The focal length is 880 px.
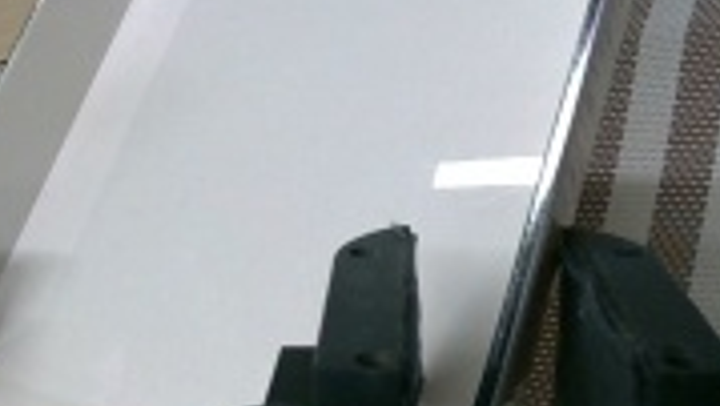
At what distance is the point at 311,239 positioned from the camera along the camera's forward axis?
0.157 m

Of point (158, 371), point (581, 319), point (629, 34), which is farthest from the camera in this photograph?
point (629, 34)

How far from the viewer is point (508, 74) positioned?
14.8 centimetres

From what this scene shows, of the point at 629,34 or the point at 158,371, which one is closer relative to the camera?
the point at 158,371

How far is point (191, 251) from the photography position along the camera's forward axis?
174mm

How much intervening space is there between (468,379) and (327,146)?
67mm

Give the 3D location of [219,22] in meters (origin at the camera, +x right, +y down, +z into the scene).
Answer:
(-0.031, -0.041, 0.201)

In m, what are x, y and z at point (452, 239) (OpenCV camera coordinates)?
(0.014, 0.006, 0.133)

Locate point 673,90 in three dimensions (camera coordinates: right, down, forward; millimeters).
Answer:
(74, -27, 203)

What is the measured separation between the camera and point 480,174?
0.138 meters

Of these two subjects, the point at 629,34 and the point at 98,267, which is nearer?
the point at 98,267

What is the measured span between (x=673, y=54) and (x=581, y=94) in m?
0.126

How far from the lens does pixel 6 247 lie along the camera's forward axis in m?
0.204

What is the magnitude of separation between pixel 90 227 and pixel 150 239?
0.020 m

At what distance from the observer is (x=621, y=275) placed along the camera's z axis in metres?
0.086

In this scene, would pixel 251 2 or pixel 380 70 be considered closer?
pixel 380 70

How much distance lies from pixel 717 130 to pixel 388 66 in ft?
0.257

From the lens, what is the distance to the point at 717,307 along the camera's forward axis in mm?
171

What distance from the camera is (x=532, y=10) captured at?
15.3cm

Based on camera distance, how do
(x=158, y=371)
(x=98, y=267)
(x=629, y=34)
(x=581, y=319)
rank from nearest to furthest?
(x=581, y=319), (x=158, y=371), (x=98, y=267), (x=629, y=34)

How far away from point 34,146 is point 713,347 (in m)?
0.171

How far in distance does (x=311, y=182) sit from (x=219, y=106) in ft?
0.116

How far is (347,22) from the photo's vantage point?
17.9cm
